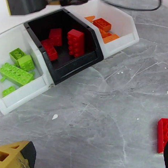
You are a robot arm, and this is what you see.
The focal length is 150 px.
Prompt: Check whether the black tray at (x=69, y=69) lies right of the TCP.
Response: No

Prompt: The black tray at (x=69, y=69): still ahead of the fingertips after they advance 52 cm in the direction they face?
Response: No

